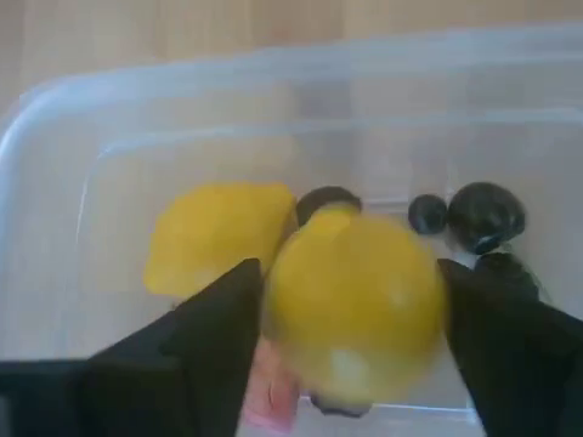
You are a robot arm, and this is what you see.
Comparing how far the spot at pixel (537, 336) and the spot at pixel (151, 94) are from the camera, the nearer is the spot at pixel (537, 336).
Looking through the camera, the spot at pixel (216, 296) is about 8.0 cm away.
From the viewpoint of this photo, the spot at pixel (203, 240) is 14.0 cm away.
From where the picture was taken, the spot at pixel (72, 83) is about 22.0 cm away.
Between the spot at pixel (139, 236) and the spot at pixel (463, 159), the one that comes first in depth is the spot at pixel (463, 159).
